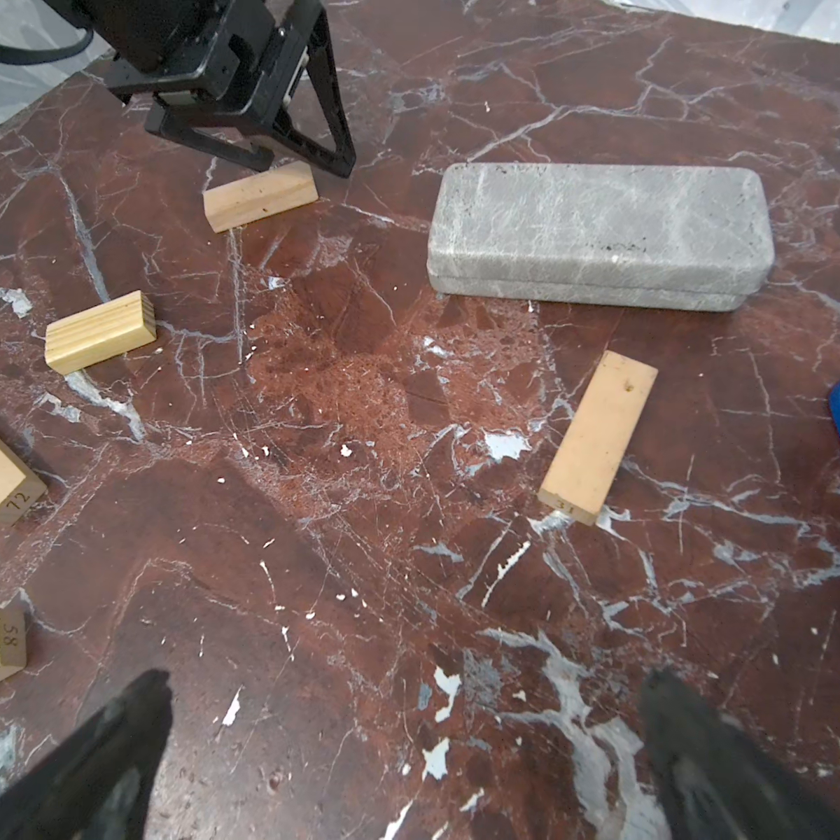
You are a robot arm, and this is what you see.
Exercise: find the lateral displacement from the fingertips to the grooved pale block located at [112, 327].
16.7 cm to the left
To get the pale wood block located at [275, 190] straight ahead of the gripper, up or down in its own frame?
up
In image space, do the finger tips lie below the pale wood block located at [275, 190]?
yes
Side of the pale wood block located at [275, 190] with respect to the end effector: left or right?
left
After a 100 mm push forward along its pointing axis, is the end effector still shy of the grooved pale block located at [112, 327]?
yes
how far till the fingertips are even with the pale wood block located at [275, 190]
28.7 cm
